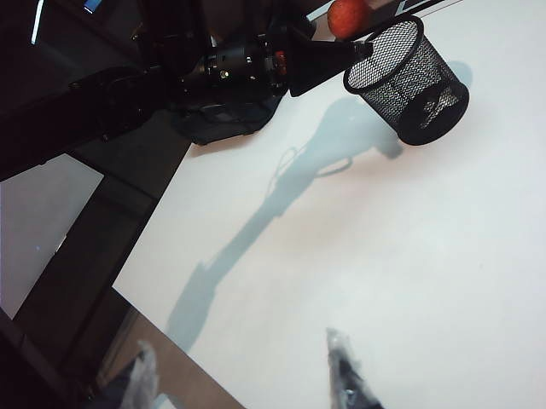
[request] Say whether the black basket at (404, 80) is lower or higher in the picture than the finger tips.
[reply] Higher
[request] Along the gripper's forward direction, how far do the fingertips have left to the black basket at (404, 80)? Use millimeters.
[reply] Approx. 312 millimeters
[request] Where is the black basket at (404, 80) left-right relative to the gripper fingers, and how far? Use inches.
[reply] Right by 4.8 inches
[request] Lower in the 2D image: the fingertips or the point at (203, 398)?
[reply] The point at (203, 398)
